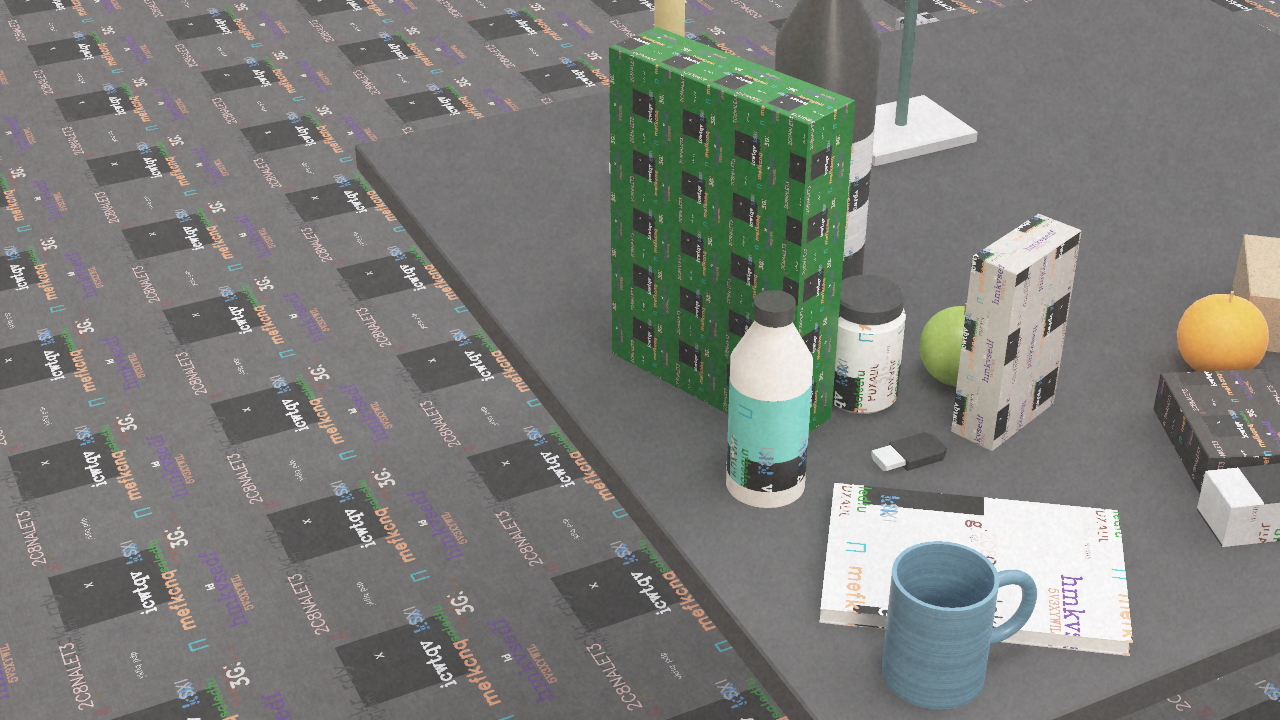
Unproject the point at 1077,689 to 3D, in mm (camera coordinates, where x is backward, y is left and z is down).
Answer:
(-1157, -289, 218)

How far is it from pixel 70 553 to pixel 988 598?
162.9cm

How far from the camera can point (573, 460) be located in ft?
8.41

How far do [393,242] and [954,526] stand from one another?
196.0cm

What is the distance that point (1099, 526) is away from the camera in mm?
1277

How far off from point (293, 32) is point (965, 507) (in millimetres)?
2878

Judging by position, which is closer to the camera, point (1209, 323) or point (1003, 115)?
point (1209, 323)

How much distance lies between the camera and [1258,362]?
4.716ft

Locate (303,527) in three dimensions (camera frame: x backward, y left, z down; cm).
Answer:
(-243.4, 46.8, 23.3)

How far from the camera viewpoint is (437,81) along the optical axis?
3.65 metres

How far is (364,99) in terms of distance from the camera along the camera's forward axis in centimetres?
357.7

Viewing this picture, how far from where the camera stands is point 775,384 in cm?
125.3

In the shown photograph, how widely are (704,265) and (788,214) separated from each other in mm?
109

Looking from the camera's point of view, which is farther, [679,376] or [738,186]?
[679,376]

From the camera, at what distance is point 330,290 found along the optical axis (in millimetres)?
2957

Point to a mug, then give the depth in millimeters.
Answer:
(943, 638), 1107 millimeters

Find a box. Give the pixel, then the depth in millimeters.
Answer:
[1014, 330], 1318 millimeters

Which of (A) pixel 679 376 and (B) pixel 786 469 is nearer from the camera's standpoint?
(B) pixel 786 469

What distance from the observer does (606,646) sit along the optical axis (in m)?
2.23
